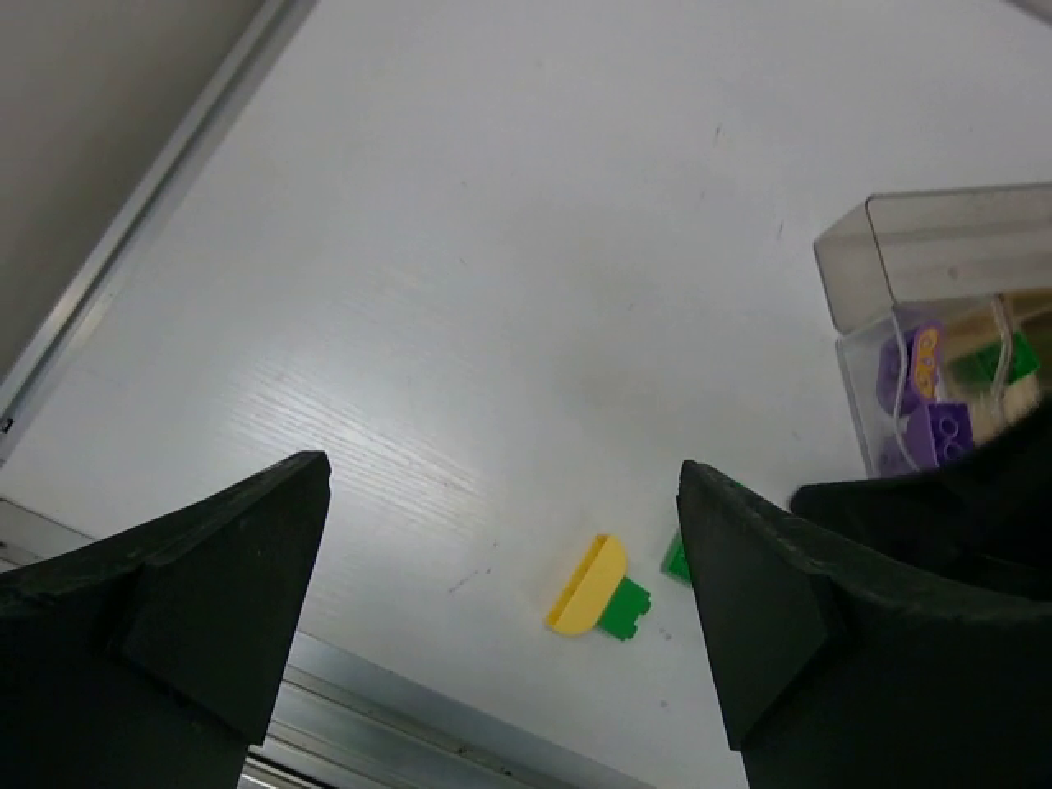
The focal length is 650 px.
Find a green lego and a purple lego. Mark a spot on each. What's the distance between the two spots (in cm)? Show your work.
Green lego: pixel (630, 600), depth ≈ 36.6 cm
Purple lego: pixel (922, 341), depth ≈ 43.1 cm
Gap across the image ≈ 25.9 cm
Depth gap = 43.1 − 36.6 = 6.5 cm
Distance = √(gap across the image² + depth gap²) = √(25.9² + 6.5²) = 26.7 cm
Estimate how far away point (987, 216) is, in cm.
48.3
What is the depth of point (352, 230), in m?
0.415
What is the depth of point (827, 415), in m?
0.444
